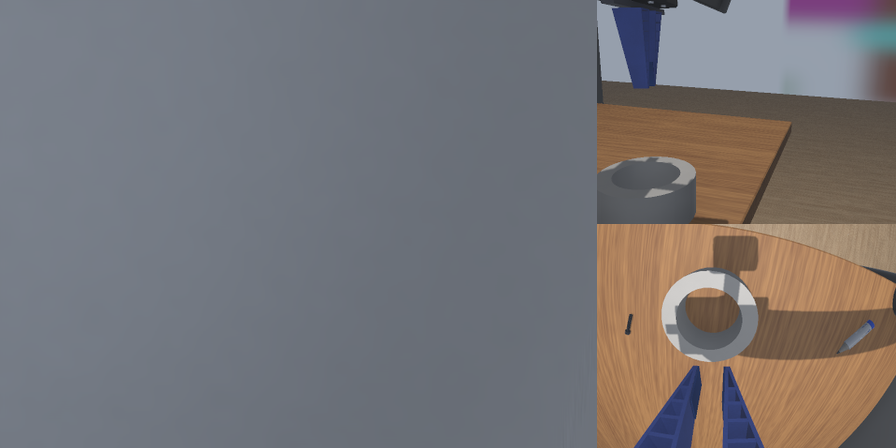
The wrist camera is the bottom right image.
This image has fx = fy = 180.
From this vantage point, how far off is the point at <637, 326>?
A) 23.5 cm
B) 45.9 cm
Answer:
A)
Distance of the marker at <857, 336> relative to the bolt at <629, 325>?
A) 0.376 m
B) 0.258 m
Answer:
A)
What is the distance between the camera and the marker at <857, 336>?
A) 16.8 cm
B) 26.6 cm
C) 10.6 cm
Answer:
B)
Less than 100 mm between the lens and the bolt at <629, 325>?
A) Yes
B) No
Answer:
B)
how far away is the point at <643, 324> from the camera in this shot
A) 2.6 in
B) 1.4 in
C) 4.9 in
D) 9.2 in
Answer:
D)
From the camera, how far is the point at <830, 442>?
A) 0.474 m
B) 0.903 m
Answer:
A)
